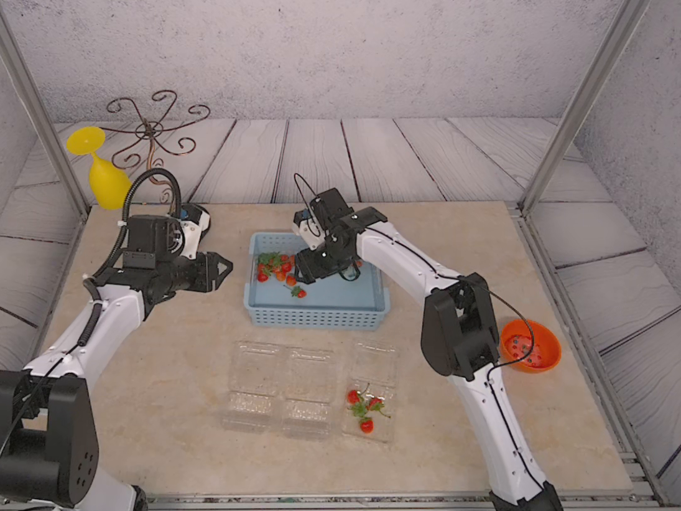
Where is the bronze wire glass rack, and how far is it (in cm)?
(152, 131), 93.9 cm
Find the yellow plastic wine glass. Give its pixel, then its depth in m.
(105, 180), 0.954 m
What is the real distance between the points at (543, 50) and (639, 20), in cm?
15.7
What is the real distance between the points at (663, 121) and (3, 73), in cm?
124.2
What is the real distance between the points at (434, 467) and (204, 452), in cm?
40.8
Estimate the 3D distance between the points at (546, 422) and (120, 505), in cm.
75.2
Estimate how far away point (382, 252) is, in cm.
72.9
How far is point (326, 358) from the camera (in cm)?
94.2
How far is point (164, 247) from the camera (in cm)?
72.6
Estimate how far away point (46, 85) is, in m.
1.008
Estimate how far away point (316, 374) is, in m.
0.934
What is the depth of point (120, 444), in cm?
85.1
